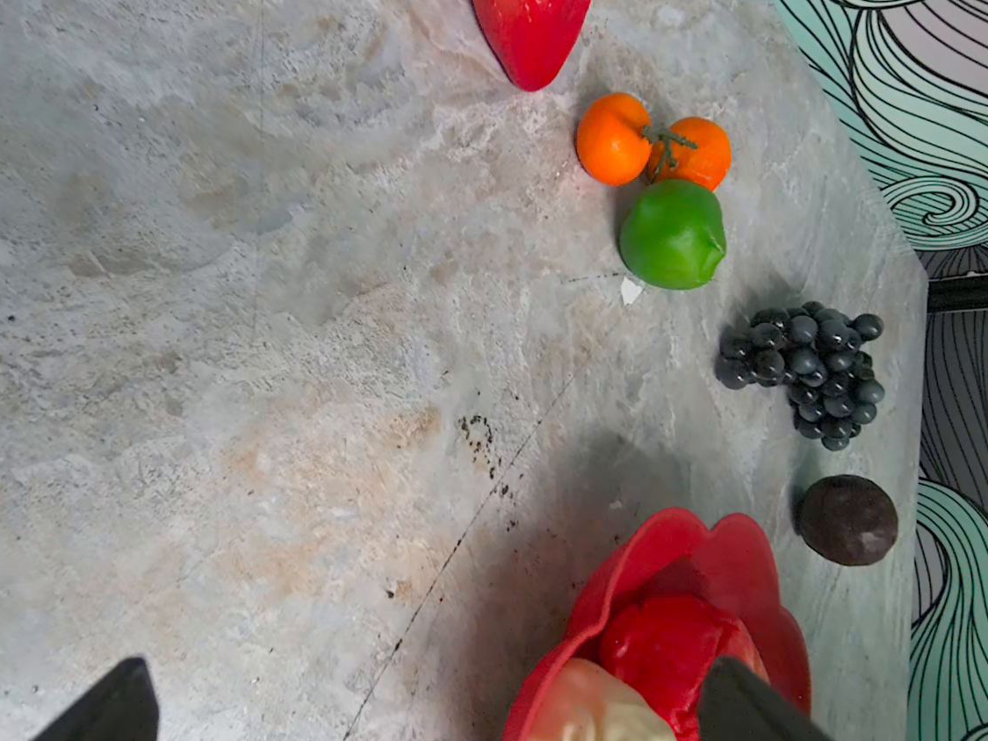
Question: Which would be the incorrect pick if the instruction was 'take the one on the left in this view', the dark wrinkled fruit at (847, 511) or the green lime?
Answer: the dark wrinkled fruit

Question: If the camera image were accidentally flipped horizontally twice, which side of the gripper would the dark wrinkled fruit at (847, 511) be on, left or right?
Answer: right

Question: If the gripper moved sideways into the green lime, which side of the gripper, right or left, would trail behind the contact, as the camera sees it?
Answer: left

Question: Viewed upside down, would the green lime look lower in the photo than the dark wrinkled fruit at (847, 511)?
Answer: yes

